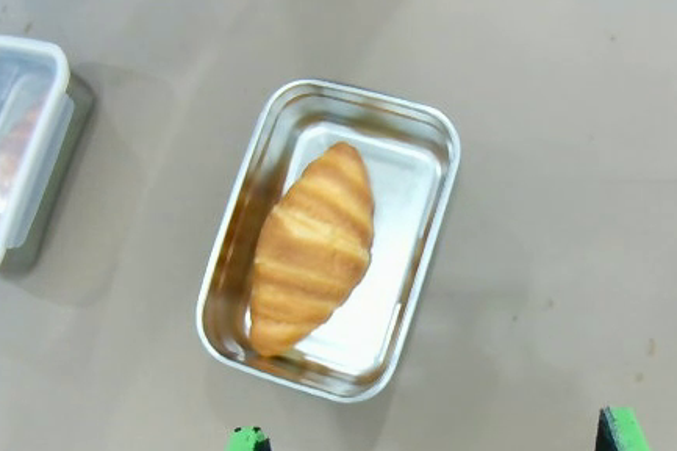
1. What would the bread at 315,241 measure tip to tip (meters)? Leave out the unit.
0.119
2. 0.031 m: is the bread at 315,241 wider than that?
Yes.
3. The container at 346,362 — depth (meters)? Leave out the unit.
0.380
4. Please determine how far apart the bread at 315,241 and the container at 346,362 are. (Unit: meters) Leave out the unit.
0.090
